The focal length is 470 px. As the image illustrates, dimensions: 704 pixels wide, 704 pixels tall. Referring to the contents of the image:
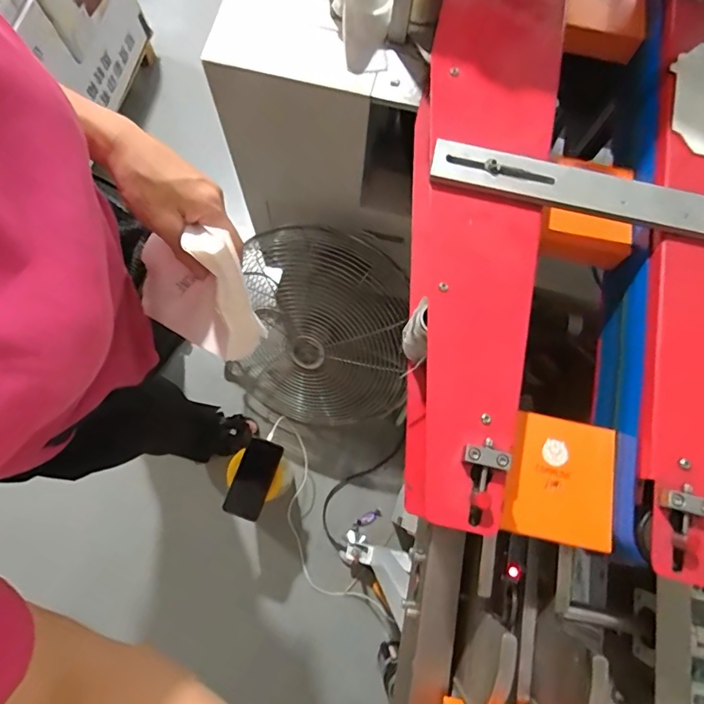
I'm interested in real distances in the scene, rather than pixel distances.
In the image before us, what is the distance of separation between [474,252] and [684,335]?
243mm

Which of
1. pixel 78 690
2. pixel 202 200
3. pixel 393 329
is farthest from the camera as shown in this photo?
pixel 393 329

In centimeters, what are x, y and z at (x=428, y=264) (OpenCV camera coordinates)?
(8.8, -10.1, 54.4)

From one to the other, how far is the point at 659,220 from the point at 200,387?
114.5 cm

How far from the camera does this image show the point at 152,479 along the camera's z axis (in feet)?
3.922

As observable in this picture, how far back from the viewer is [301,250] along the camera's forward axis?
0.979 m

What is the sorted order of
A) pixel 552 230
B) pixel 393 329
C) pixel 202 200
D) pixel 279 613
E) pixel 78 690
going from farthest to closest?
pixel 279 613 → pixel 393 329 → pixel 552 230 → pixel 202 200 → pixel 78 690

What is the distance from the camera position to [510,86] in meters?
0.531

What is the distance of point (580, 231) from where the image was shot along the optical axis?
53.7 cm

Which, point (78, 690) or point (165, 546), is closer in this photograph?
point (78, 690)

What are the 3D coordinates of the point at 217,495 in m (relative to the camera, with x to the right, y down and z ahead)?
(-0.353, 0.375, 1.233)

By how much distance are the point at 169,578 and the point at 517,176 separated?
1.195m

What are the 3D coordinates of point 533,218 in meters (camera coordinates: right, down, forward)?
(0.184, -0.135, 0.477)

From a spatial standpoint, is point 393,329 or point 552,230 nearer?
point 552,230

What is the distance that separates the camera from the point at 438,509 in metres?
0.411

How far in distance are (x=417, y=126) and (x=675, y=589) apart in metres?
0.655

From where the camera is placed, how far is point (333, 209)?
0.944 metres

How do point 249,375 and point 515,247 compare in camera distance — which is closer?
point 515,247

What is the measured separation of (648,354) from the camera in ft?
1.542

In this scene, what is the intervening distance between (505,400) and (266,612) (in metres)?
1.025

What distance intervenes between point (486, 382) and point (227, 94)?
0.593 meters

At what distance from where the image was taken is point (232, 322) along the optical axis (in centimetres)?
40.8

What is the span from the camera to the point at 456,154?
19.07 inches
